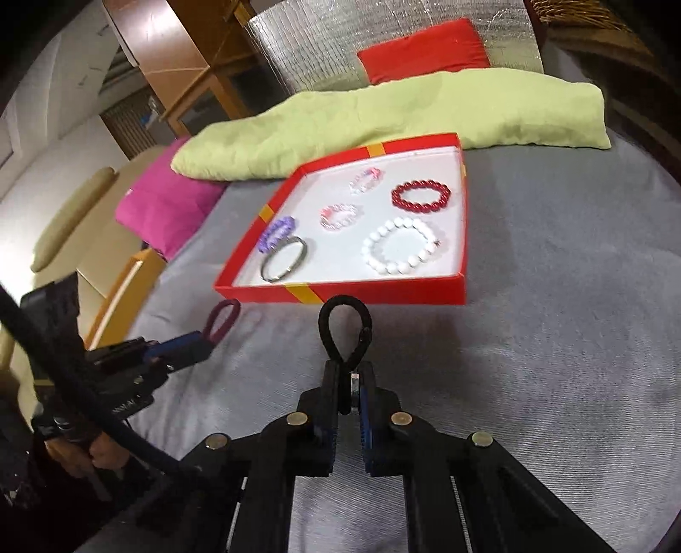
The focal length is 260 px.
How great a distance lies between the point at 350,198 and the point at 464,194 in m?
0.15

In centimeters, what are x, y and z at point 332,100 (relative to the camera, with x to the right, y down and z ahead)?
(-2.8, -45.2, 46.6)

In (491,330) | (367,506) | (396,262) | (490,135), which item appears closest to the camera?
(367,506)

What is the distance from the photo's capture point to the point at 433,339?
16.5 centimetres

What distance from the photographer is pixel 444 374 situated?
5.78 inches

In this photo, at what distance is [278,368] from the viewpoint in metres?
0.20

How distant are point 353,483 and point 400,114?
45.5 centimetres

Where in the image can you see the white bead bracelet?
[402, 251]

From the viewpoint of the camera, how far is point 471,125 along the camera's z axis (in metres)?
0.27

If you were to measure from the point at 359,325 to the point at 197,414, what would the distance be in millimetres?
182

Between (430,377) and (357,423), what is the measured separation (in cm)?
5.4

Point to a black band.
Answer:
[346,328]

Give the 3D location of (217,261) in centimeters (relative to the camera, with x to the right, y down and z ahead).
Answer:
(-20.4, -6.0, 37.9)

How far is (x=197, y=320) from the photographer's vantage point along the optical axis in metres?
0.30

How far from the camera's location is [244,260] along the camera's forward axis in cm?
31.9

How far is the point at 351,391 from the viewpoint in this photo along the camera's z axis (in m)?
0.12

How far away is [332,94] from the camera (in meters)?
0.55

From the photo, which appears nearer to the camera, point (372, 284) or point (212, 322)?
point (372, 284)

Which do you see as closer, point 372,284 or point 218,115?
point 372,284
